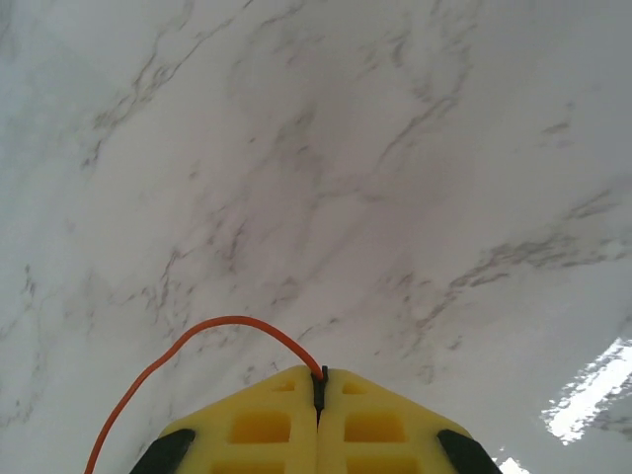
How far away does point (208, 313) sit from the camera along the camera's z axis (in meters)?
0.167

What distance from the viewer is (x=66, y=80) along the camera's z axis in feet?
0.635

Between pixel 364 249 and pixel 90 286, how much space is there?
0.136m

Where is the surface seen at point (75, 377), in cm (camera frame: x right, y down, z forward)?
(-11.9, 6.8, 19.0)

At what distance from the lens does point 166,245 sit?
0.174m

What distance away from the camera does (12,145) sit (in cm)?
20.5

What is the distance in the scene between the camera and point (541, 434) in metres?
0.128

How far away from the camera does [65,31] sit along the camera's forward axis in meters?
0.194

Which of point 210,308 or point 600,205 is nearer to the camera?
point 600,205

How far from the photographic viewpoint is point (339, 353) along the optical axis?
150 mm

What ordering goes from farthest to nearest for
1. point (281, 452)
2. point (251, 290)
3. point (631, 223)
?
point (251, 290)
point (631, 223)
point (281, 452)

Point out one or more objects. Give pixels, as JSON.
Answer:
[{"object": "orange cable", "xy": [211, 323]}]

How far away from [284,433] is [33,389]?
194 millimetres

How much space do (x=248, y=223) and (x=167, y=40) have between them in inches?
3.67

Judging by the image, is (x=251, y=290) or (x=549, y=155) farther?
(x=251, y=290)

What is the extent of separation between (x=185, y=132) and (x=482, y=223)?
12.8 cm

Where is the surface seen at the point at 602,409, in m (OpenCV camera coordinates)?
(0.091, 0.054, 0.123)

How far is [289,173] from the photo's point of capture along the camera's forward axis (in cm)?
15.7
